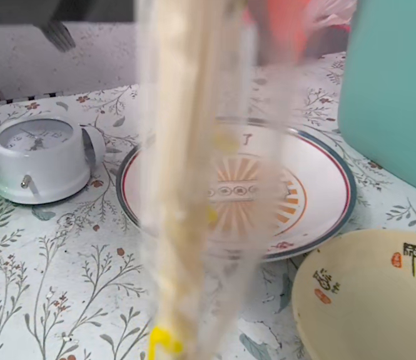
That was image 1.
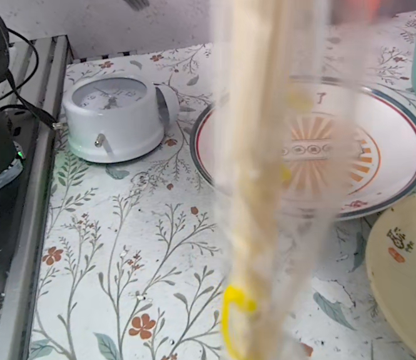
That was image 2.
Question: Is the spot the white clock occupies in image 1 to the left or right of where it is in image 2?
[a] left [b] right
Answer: [a] left

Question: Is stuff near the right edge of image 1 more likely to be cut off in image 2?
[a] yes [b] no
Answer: [a] yes

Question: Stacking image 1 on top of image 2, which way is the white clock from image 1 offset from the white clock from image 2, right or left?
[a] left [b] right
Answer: [a] left

